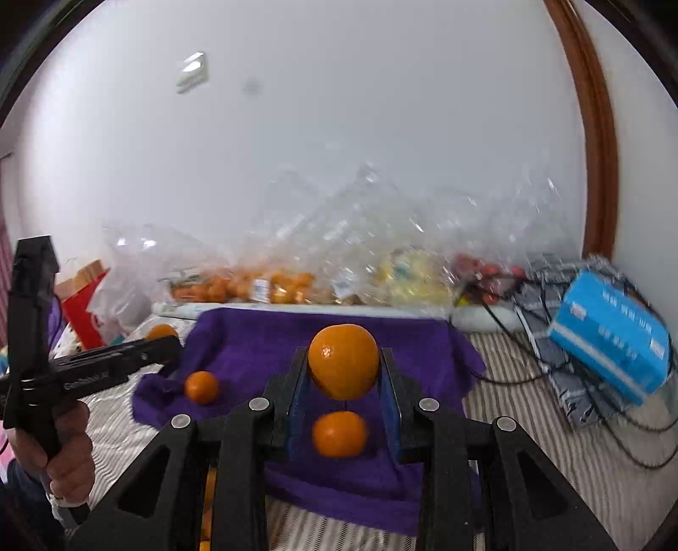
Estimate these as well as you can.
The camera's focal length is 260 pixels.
camera depth of the orange @ (342,352) ... 10 cm
width across the orange @ (342,352) ... 3 cm
the purple towel @ (243,347) depth value ... 34 cm
